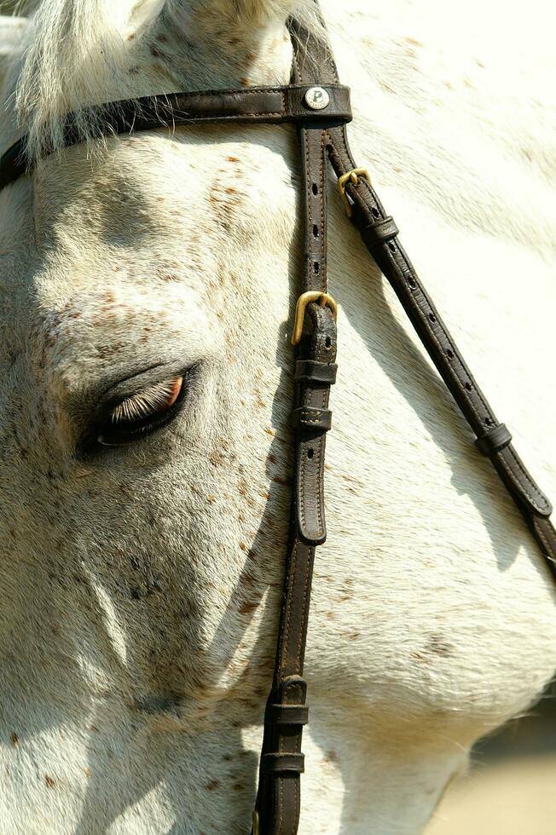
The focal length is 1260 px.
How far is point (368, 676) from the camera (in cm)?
60.8
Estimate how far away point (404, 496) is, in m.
0.608
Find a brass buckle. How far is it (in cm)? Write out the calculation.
Pixel: (303, 308)
Edge pixels: (292, 343), (326, 293)
Apparent size = √((326 - 292)² + (343 - 293)²) = 60 px
Physical size ≈ 2.9 cm
Distance from the camera = focal length × physical size / apparent size = 1260 × 2.9 / 60 = 60.9 cm
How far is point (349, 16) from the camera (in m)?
0.668
